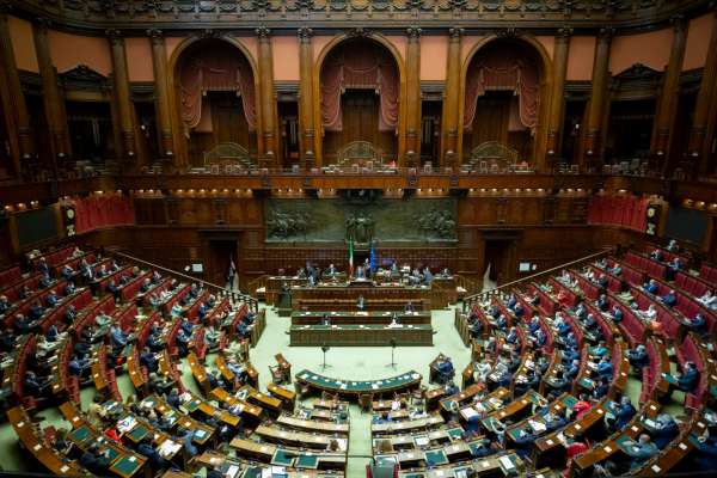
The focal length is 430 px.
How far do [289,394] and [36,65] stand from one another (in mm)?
15709

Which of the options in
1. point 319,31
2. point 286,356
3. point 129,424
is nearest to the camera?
point 129,424

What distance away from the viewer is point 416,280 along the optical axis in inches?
675

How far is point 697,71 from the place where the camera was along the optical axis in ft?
49.5

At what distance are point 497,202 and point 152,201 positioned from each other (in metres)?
14.7

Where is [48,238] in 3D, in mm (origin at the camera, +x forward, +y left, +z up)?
(15508, 11311, 22)

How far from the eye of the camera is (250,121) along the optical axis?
19.5m

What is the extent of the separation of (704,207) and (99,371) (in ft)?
59.2

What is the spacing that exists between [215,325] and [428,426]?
7871mm

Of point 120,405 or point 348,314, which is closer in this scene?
point 120,405

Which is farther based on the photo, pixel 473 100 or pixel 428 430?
pixel 473 100

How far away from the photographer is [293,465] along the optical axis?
7445 mm

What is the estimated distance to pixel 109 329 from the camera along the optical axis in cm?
1126

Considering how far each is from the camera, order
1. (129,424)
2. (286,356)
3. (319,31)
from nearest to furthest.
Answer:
(129,424)
(286,356)
(319,31)

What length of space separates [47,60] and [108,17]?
3.02 meters

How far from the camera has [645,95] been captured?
17094mm

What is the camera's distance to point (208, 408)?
894 centimetres

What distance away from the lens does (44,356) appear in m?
9.77

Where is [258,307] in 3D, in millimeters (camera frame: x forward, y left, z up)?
(16844, 3953, -2722)

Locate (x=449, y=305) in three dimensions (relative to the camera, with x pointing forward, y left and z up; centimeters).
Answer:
(1722, -370, -269)

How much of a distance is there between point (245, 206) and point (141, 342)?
317 inches

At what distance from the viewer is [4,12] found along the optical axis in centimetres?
1419

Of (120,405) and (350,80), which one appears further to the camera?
(350,80)
